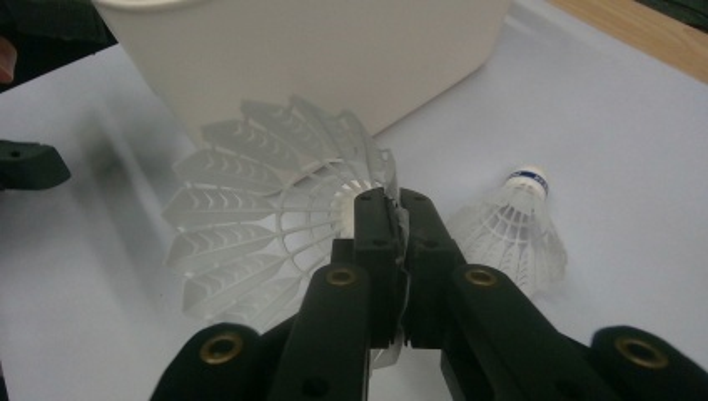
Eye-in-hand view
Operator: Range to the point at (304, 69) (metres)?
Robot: Maybe 0.173 metres.
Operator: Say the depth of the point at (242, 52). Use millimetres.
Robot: Roughly 146 millimetres from the viewpoint.
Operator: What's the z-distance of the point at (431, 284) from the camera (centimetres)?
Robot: The depth is 8.0 centimetres.
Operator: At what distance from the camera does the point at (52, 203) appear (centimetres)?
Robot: 26.3 centimetres, roughly.
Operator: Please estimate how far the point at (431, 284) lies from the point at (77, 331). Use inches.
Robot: ~9.3 inches
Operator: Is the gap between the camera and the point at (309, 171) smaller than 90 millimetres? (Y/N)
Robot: N
